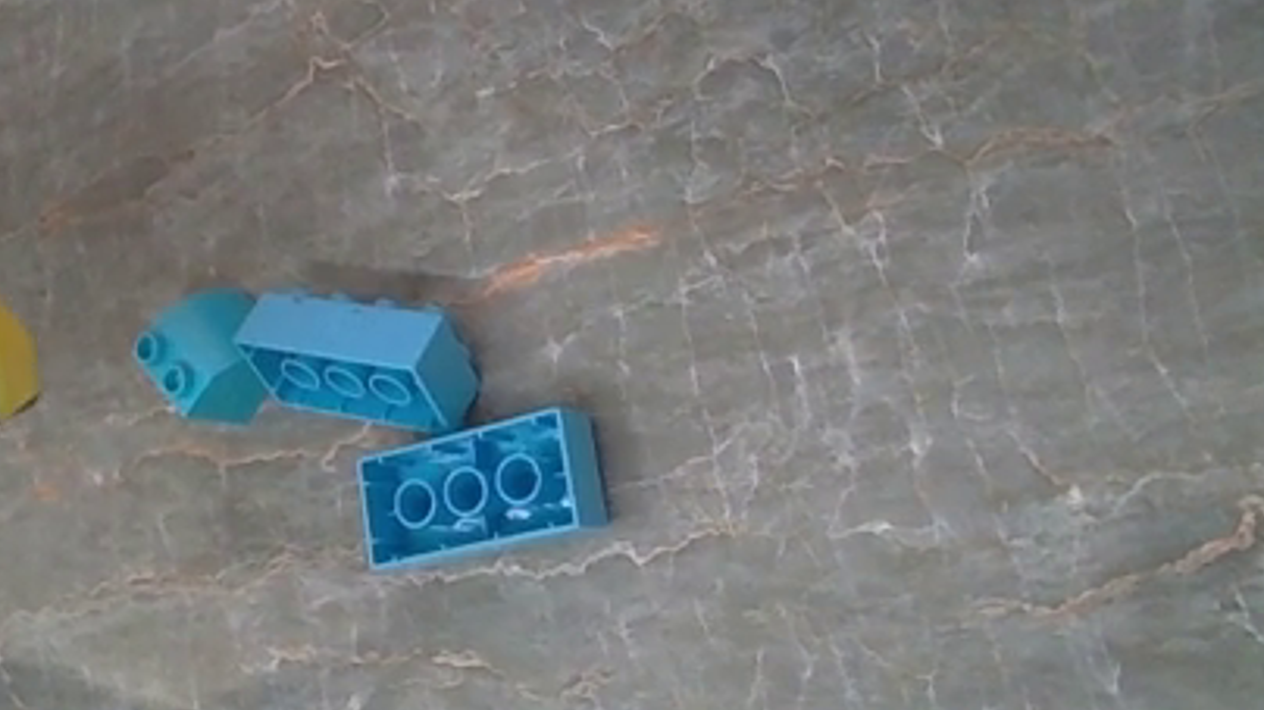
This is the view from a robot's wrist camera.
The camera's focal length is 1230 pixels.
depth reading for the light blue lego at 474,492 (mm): 331
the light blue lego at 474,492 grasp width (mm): 32
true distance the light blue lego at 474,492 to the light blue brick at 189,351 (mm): 102
